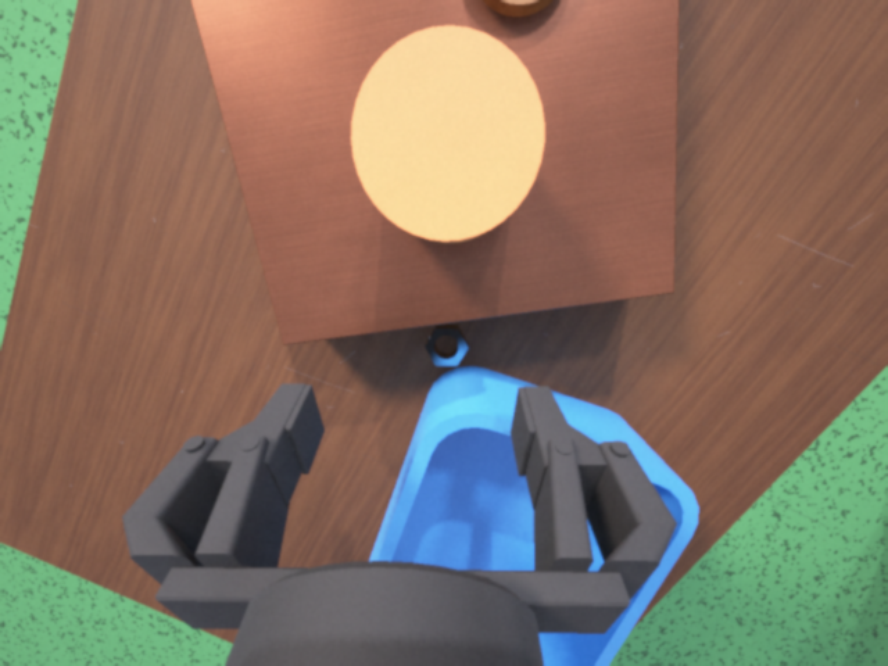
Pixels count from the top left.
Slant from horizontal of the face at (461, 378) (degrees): 90
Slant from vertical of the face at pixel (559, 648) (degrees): 0
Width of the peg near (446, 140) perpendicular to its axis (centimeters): 5.0
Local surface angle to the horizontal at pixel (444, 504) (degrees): 0
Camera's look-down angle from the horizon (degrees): 76
